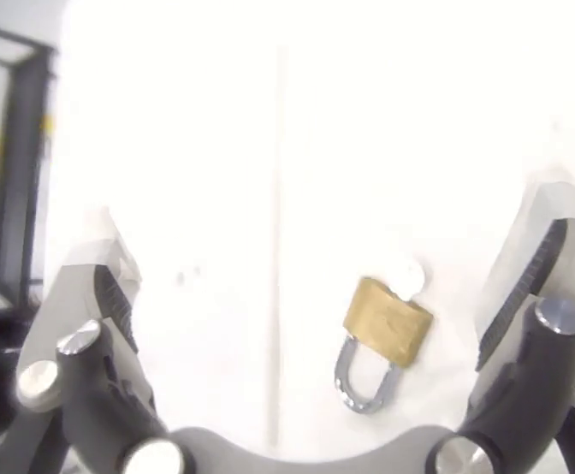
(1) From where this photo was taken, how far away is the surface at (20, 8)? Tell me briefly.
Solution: It's 247.0 cm away.
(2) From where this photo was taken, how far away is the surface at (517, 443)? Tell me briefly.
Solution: It's 6.5 cm away.
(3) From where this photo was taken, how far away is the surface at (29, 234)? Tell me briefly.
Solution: It's 114.2 cm away.
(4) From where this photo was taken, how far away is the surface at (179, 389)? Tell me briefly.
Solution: It's 37.4 cm away.
